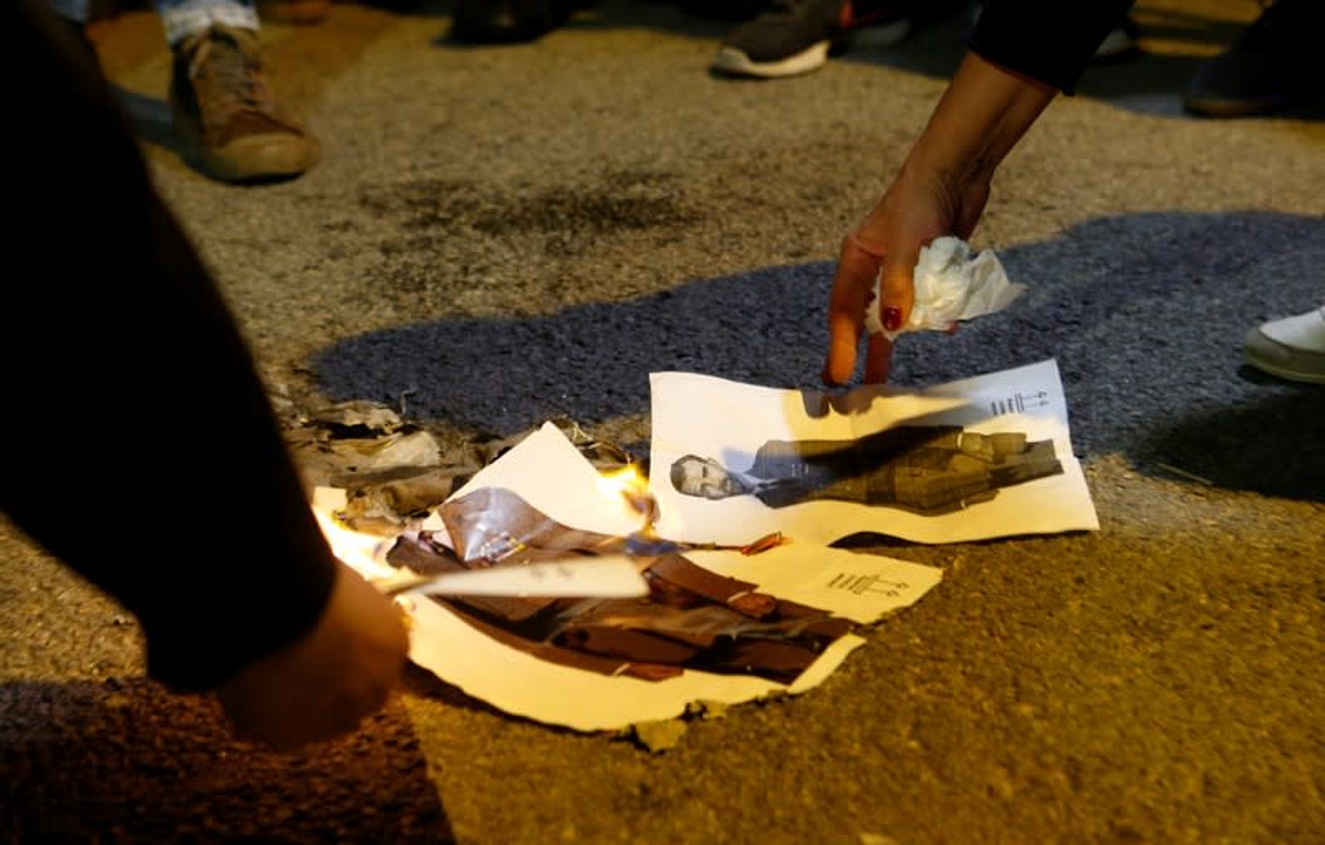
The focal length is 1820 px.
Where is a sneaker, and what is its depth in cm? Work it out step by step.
Location: (234, 111)
Edge pixels: (186, 38), (279, 178)
Apparent size = sqrt((279 - 186)^2 + (178 - 38)^2) = 168 px
Real size: about 13.9 cm
Depth = focal length * real size / apparent size = 1820 * 13.9 / 168 = 150.6 cm
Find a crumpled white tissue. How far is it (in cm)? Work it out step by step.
Location: (949, 289)
Edge pixels: (865, 318), (1002, 269)
Apparent size = sqrt((1002 - 865)^2 + (318 - 269)^2) = 145 px
Real size: about 7.6 cm
Depth = focal length * real size / apparent size = 1820 * 7.6 / 145 = 95.4 cm
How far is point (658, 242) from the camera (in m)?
1.323
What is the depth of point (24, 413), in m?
0.656
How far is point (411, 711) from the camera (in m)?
0.837
